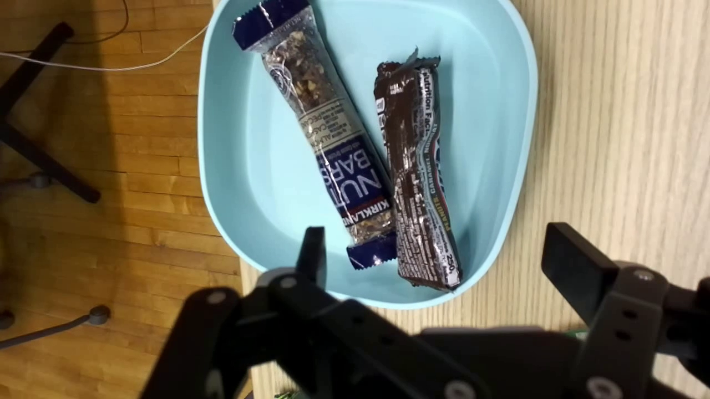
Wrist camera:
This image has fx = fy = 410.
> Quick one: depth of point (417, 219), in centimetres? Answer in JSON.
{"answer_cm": 19.8}
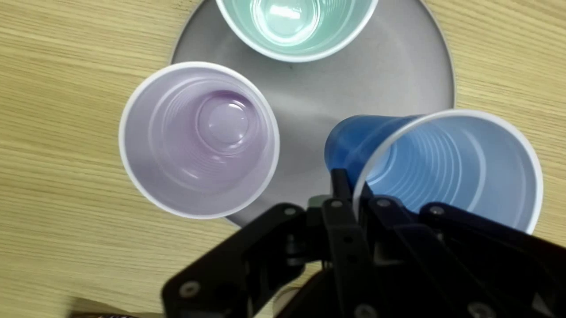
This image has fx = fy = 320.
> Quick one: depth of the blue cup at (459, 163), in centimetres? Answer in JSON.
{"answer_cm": 18.9}
